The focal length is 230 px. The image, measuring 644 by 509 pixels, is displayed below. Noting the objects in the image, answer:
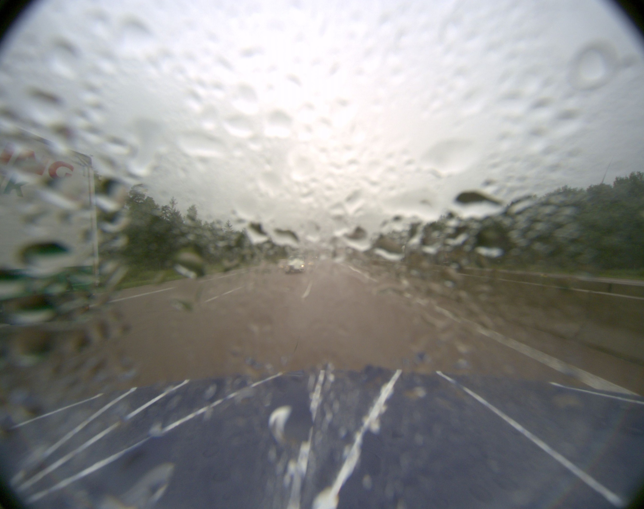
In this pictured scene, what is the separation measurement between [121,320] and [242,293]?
4.33 m

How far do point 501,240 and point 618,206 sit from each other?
2002 cm

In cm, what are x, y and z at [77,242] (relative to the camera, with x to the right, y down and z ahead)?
(-537, -32, 494)

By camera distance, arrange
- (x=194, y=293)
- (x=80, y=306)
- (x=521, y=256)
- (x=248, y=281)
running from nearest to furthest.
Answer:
1. (x=80, y=306)
2. (x=194, y=293)
3. (x=248, y=281)
4. (x=521, y=256)

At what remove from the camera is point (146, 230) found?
3320 cm

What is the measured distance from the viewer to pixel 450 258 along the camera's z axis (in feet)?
92.5

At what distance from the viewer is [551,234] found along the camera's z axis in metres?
43.5

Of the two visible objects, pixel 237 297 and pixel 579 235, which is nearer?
pixel 237 297

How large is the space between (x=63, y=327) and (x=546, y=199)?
2901 inches

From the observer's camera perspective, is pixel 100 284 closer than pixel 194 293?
Yes

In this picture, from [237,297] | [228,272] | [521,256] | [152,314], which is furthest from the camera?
[521,256]

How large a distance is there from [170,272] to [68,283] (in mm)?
28680

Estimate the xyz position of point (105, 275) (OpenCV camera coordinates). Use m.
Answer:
(-5.32, 0.46, 5.52)

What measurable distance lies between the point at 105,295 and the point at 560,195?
72515 mm

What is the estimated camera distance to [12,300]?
3.87m

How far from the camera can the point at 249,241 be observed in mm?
75871

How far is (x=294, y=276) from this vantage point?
17463 millimetres

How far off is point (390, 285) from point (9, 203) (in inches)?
463

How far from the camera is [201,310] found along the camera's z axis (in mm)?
7282

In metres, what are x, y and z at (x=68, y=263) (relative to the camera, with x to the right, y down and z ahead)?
(-5.35, 0.13, 4.75)

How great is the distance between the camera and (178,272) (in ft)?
99.1

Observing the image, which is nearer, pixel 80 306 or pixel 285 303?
pixel 80 306

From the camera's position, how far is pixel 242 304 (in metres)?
8.04
